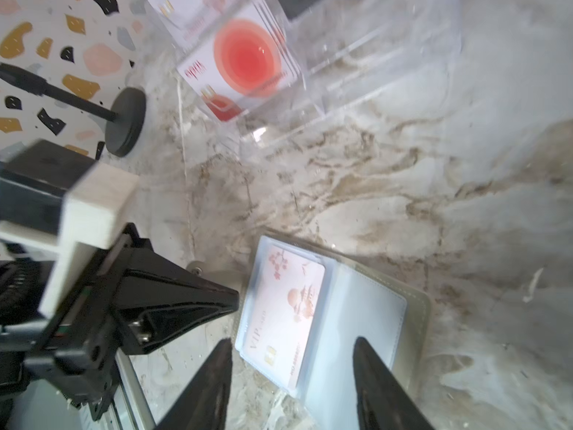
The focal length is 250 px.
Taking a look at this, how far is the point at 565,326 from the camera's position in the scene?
114mm

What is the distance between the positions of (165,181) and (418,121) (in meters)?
0.310

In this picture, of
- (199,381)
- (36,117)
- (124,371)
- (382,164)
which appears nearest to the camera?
(199,381)

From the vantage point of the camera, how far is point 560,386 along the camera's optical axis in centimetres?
11.2

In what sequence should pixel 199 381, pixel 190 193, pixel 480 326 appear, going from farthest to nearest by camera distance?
1. pixel 190 193
2. pixel 480 326
3. pixel 199 381

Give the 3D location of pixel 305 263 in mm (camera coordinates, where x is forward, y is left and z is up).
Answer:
(185, -15, -34)

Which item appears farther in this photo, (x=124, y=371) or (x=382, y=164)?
(x=124, y=371)

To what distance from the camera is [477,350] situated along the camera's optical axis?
0.131 meters

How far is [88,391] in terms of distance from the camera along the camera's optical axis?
15.8cm

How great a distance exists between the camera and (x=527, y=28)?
13.7 cm

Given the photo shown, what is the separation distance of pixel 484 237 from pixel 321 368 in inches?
5.03

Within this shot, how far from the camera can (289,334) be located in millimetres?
186

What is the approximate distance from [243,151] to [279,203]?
7.4 cm

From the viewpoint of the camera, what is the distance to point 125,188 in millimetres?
128

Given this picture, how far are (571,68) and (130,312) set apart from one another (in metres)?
0.287

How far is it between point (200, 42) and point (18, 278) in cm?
19.9

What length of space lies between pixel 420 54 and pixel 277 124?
12.5cm

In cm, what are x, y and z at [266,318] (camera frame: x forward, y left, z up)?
(19.8, 1.5, -7.7)

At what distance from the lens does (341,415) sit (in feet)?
0.507

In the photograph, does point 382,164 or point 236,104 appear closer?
point 382,164

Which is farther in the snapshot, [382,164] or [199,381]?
[382,164]

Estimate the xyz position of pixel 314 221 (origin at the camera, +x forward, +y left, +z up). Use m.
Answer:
(0.199, -0.023, -0.005)

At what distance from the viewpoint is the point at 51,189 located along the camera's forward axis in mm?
109
